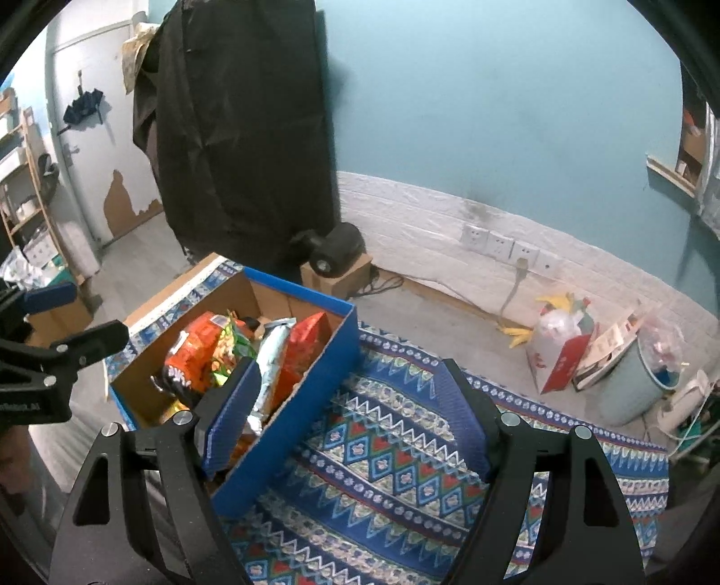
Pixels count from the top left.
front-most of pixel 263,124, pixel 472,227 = pixel 263,124
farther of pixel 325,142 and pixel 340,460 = pixel 325,142
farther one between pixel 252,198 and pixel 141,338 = pixel 252,198
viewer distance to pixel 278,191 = 81 cm
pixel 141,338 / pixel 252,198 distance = 50 cm
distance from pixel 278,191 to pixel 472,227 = 62 cm
